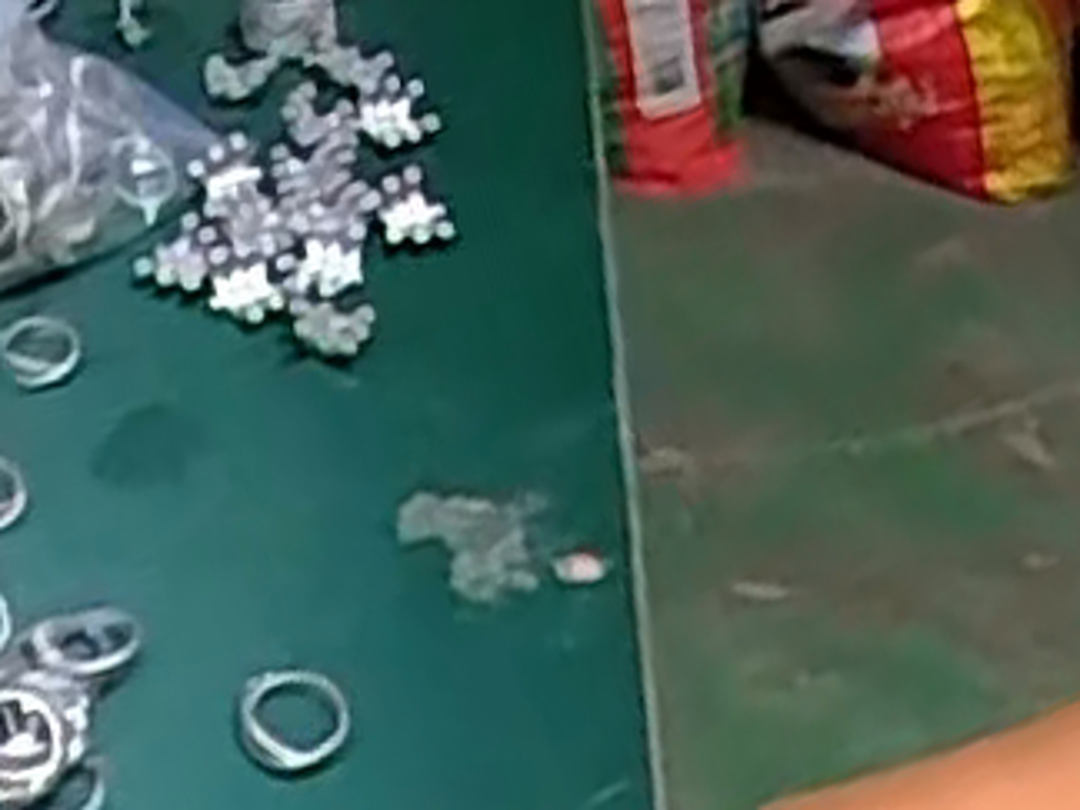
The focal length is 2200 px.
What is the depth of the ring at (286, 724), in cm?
44.4
